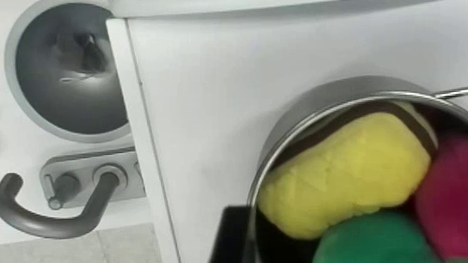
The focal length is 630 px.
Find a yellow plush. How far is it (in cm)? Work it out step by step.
Location: (352, 170)
Edges: (326, 120), (363, 213)
Apparent size = √((363 − 326)² + (213 − 120)²) = 100 px
Actual size ≈ 4.4 cm
Depth = focal length × actual size / apparent size = 630 × 4.4 / 100 = 27.7 cm
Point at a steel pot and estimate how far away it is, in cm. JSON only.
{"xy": [283, 253], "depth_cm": 30.0}
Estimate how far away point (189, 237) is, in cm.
33.3
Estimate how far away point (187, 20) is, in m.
0.296
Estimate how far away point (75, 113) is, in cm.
69.5
